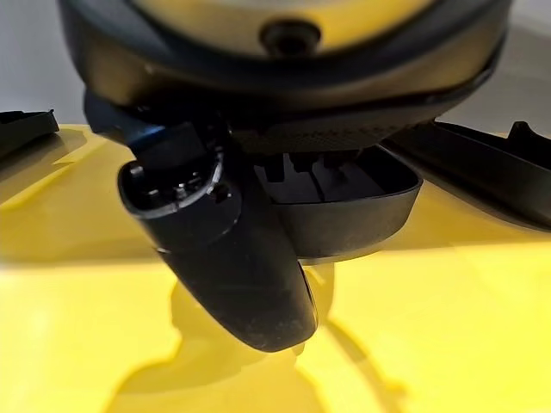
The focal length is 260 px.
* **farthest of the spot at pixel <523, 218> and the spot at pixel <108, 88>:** The spot at pixel <523, 218>.
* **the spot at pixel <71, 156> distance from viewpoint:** 0.310 m.
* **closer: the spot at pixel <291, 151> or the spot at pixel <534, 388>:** The spot at pixel <291, 151>.
